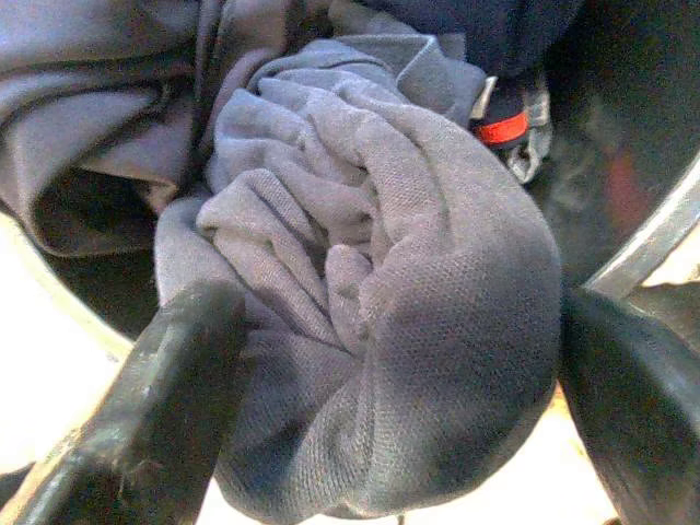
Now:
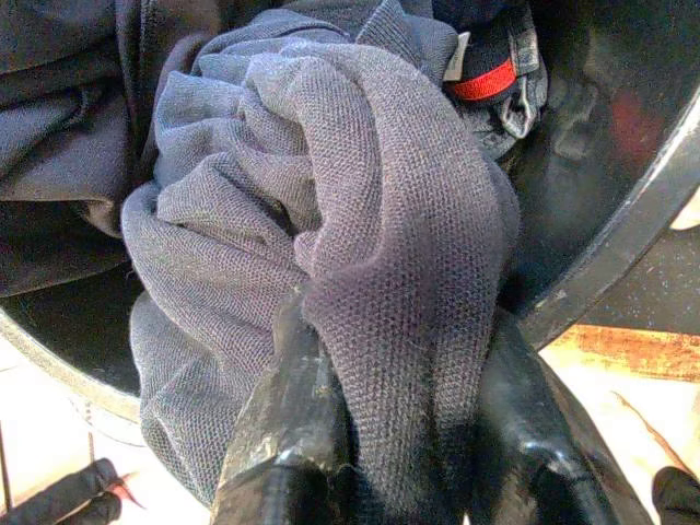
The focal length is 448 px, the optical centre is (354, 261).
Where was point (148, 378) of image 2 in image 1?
hidden
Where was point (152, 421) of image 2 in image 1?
hidden
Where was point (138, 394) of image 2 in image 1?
hidden
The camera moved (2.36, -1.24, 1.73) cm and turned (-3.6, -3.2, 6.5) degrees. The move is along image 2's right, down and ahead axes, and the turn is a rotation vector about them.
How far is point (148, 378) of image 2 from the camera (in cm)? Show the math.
Same point in image 1: hidden, so can't triangulate
Depth by eye ~ 12.0 cm
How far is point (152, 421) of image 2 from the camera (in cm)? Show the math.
Same point in image 1: hidden, so can't triangulate
Depth by eye ~ 11.0 cm
